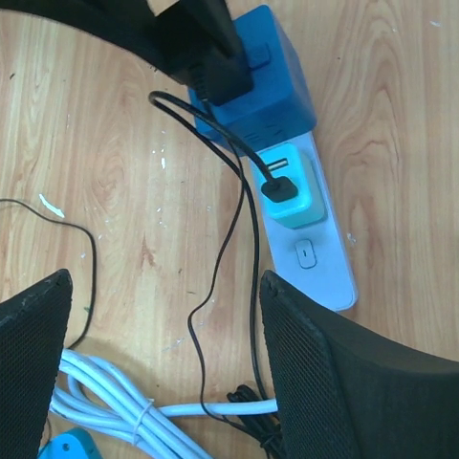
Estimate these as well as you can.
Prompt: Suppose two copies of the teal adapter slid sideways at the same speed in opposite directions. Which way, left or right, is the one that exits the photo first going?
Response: Right.

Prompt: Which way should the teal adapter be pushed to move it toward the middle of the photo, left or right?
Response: Left.

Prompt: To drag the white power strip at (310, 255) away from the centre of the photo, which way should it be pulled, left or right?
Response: Right.

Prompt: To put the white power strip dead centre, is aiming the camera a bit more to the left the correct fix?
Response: No.

